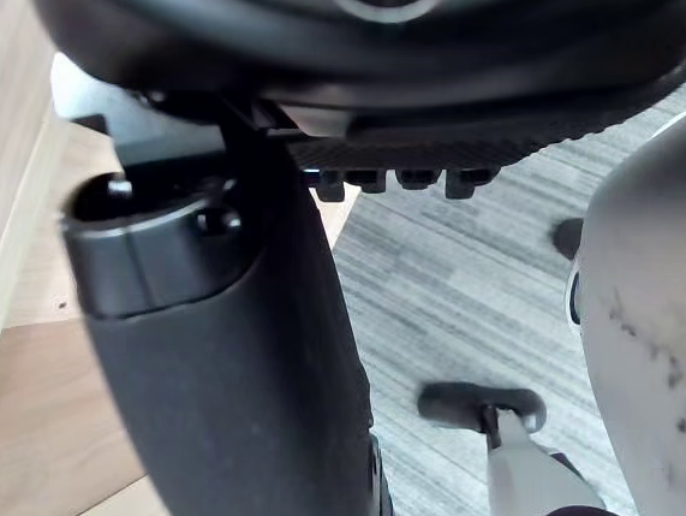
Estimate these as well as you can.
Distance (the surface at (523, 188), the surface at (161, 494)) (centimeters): 60.3
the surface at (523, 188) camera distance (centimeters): 55.6
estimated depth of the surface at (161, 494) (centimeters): 6.6
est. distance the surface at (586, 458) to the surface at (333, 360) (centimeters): 65.1
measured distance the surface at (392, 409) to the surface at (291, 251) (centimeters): 63.4
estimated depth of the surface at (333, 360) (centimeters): 6.4
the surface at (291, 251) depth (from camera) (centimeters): 5.7
